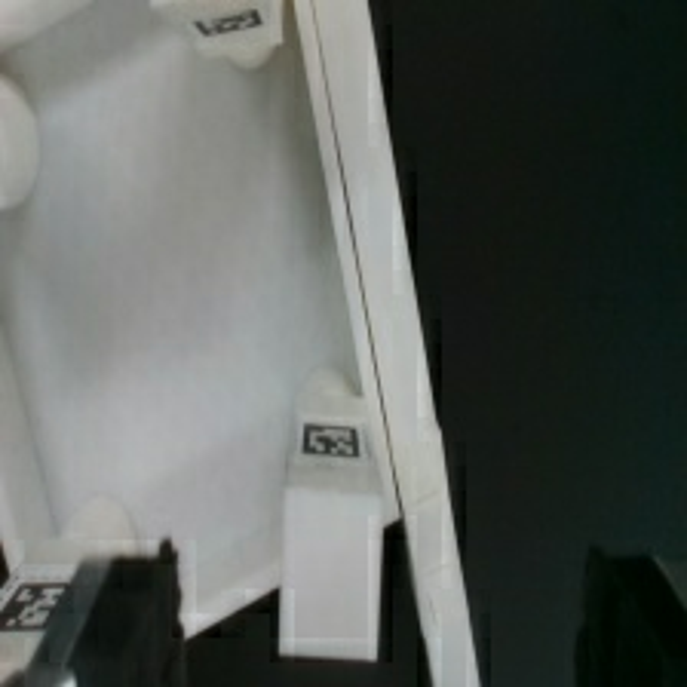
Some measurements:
Of the point at 544,440 and the point at 314,84, the camera is closer to the point at 314,84.
Of the point at 16,599 and the point at 418,194, the camera is closer to the point at 16,599.
The estimated depth of the point at 191,78 from the camera is 22 centimetres.
Straight-line distance, the point at 544,440 to the point at 191,78: 19 centimetres.
The distance from the camera to the point at 670,136 is 23 centimetres.
